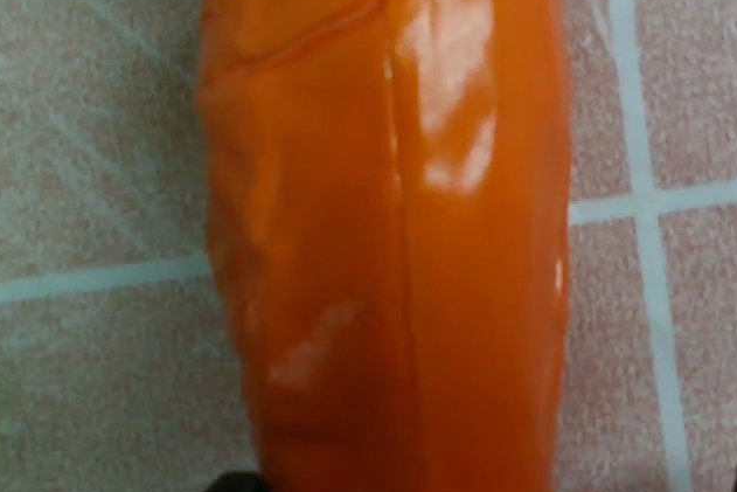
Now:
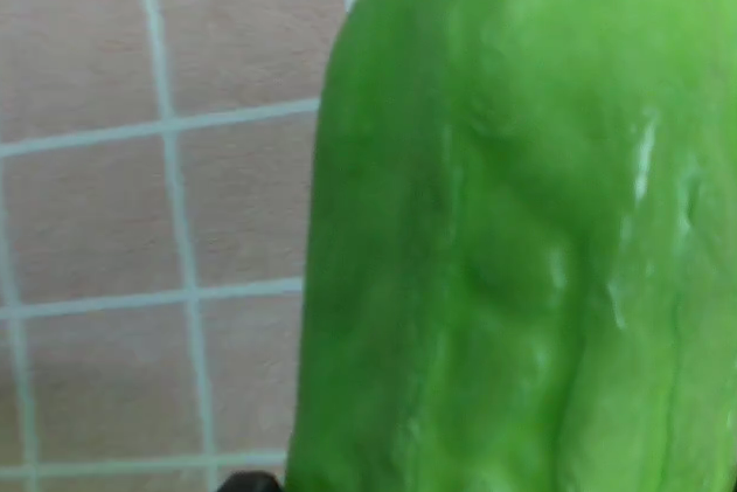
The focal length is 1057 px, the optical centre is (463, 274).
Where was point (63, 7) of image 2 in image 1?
out of view
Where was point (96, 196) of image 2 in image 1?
out of view
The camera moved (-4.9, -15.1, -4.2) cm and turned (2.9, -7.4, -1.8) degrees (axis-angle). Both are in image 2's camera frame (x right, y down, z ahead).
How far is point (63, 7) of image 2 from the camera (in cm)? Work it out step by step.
Match in image 1: out of view, so can't triangulate
Estimated depth ≈ 20.2 cm
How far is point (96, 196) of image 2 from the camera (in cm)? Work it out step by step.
Match in image 1: out of view, so can't triangulate
Estimated depth ≈ 20.6 cm
